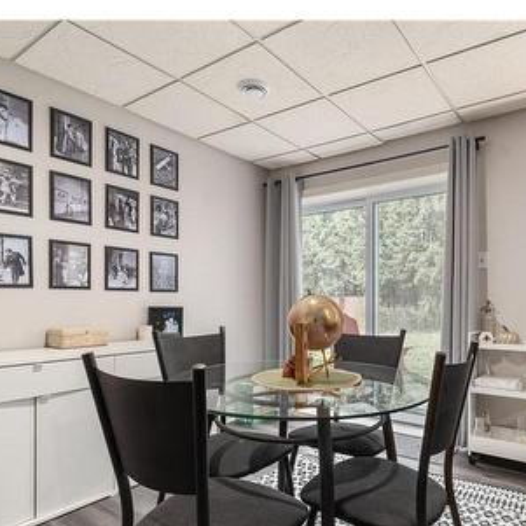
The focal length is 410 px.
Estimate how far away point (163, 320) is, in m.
2.98
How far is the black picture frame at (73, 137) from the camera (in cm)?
243.3
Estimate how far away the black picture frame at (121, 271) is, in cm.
268.6
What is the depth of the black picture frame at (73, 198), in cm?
238.7
